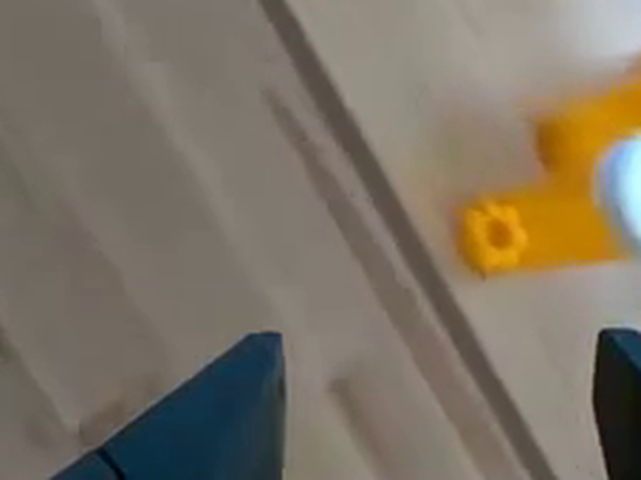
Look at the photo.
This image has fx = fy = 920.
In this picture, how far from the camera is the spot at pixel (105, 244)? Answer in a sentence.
The depth is 34.5 centimeters.
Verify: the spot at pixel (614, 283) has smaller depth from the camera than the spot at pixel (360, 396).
Yes
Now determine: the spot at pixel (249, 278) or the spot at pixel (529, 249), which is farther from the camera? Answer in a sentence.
The spot at pixel (249, 278) is farther.
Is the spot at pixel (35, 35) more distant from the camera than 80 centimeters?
No
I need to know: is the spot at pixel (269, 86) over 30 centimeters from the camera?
Yes
